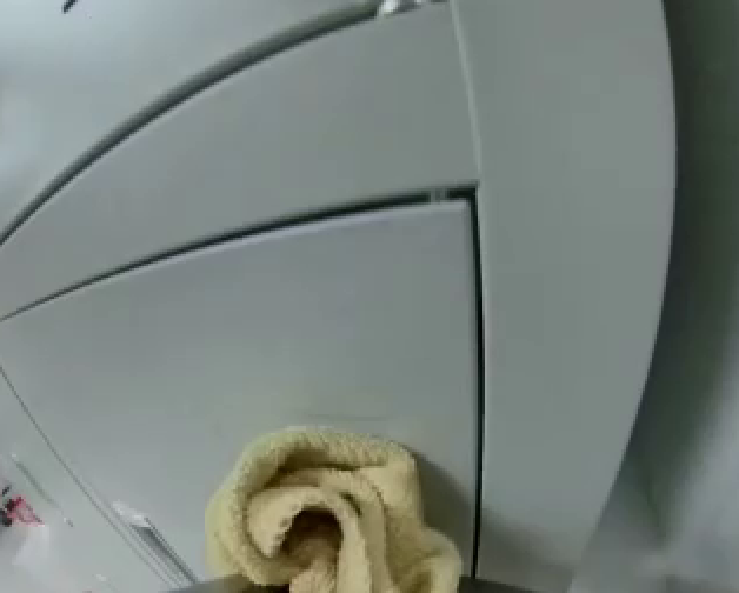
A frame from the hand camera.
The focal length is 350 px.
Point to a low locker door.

<285, 380>

